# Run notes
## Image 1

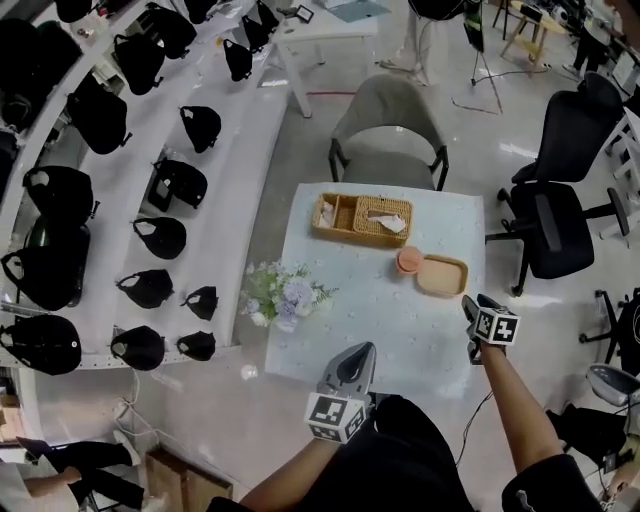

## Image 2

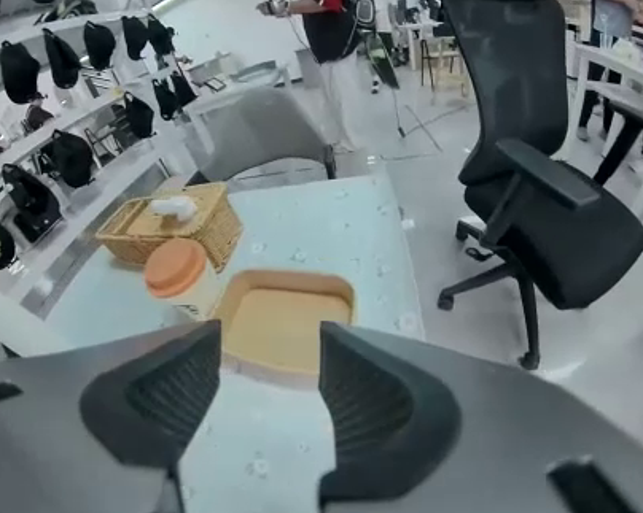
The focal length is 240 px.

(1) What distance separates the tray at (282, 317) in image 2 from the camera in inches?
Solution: 12.6
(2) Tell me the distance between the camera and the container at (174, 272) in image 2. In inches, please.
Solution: 9.4
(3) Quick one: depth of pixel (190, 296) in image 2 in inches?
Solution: 10.1
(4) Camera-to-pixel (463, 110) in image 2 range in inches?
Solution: 81.5
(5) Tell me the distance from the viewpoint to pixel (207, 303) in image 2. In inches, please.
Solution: 11.4
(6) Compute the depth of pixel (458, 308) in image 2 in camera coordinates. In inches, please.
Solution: 37.9
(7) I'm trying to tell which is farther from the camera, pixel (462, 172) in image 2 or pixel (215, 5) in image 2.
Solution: pixel (215, 5) in image 2
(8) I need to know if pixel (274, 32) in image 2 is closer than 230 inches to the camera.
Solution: Yes
